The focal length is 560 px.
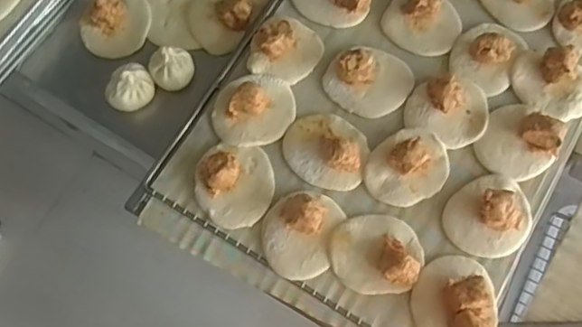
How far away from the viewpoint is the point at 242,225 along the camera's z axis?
0.614 meters

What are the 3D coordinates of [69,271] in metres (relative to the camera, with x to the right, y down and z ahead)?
(-0.586, 0.285, 1.471)

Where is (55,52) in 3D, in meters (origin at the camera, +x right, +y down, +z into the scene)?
(-0.306, -0.144, 0.724)

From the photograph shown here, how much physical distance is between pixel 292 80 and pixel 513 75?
0.865 feet

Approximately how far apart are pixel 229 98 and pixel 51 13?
271 millimetres

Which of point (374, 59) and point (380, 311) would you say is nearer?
point (380, 311)

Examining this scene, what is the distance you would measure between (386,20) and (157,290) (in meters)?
1.018

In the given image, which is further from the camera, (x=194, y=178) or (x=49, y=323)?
(x=49, y=323)

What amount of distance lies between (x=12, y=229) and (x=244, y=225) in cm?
108.9

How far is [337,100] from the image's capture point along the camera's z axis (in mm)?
658

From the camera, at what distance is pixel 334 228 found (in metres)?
0.603

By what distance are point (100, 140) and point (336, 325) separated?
1064 millimetres

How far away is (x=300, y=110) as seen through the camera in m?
0.654

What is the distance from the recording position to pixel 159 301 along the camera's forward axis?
143.5 cm

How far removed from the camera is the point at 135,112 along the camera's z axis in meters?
0.695

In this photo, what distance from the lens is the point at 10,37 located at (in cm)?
67.8

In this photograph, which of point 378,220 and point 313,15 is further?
point 313,15

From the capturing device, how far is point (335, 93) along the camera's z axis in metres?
0.660

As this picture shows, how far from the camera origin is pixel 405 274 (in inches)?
22.27

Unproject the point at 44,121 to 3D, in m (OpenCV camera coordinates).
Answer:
(-0.638, -0.109, 1.441)

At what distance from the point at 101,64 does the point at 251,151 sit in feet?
0.815

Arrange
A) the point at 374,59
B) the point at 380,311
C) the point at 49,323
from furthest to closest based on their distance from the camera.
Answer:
the point at 49,323
the point at 374,59
the point at 380,311

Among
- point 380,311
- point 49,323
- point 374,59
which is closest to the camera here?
point 380,311
